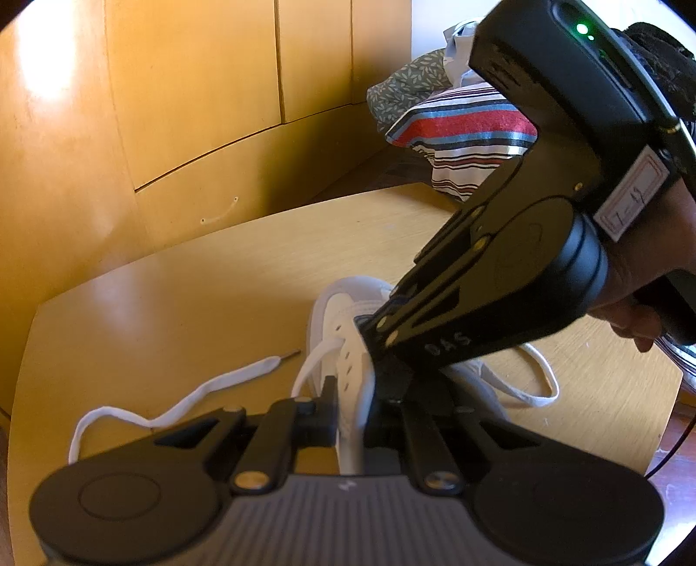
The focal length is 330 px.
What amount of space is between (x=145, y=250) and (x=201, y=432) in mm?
495

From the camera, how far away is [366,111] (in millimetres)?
1055

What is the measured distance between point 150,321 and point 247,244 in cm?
15.7

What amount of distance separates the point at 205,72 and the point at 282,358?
525 mm

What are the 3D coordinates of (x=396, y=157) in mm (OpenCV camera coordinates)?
(198, -604, 1214)

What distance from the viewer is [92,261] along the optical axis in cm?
37.2

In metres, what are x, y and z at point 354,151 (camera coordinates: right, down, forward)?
(0.022, -0.547, 1.059)

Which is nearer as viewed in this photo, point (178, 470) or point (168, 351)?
point (178, 470)

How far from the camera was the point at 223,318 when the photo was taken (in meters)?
0.296

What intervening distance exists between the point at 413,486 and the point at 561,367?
10.12 inches

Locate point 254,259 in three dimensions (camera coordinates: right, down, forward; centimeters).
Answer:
(-10.8, -5.6, 36.7)

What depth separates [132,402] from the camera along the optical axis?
22.0 centimetres

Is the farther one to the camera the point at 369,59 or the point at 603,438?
the point at 369,59

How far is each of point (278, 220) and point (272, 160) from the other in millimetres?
355

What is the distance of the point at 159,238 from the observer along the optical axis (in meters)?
0.482

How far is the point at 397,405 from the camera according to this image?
0.105 m

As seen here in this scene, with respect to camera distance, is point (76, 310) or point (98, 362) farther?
point (76, 310)

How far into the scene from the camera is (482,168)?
0.391 metres

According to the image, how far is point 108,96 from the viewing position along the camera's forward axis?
0.942 feet

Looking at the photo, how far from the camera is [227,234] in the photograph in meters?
0.411

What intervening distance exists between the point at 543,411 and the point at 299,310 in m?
0.233

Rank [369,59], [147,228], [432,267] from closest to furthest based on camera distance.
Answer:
[432,267] < [147,228] < [369,59]

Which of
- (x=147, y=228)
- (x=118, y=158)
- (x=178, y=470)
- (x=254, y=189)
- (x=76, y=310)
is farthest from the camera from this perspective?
(x=254, y=189)
